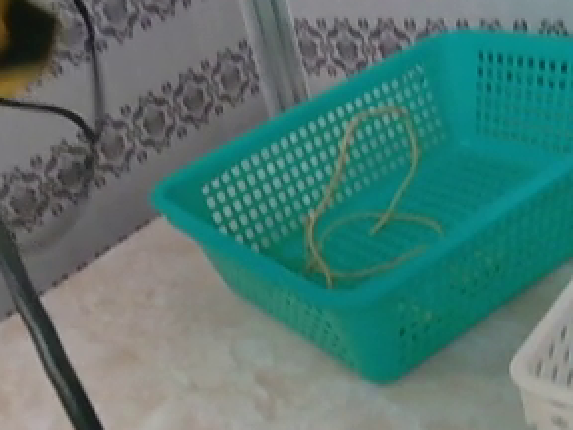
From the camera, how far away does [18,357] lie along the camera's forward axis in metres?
0.658

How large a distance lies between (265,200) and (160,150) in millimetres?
248

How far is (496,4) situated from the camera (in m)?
0.759

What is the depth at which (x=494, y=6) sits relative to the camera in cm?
76.0

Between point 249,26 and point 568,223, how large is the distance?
0.502m

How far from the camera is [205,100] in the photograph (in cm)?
92.3

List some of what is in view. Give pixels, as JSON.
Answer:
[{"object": "yellow-tan cable", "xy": [365, 192]}]

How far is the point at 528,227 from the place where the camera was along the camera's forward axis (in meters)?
0.529

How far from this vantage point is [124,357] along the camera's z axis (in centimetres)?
62.4

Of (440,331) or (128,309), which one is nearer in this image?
(440,331)

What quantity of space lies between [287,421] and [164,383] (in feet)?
0.364

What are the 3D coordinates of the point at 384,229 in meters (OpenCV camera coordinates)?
(0.081, 0.013, 0.689)

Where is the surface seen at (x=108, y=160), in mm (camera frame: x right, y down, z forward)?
(-195, -60, 844)

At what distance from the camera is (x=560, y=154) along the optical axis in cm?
70.5

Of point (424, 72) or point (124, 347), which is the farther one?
point (424, 72)

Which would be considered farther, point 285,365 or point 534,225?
point 285,365

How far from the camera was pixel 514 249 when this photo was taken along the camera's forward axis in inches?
21.00

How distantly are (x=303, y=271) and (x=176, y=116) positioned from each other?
0.316 metres
